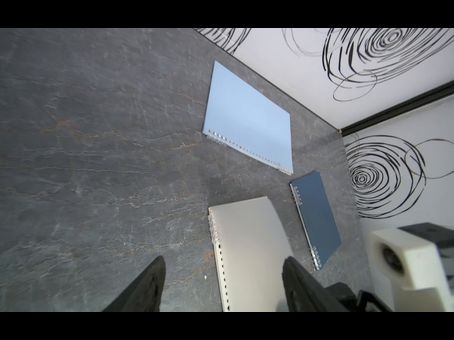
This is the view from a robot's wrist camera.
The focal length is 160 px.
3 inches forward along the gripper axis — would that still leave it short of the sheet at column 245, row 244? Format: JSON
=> {"value": true}
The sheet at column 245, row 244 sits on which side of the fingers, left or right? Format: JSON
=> {"value": "right"}
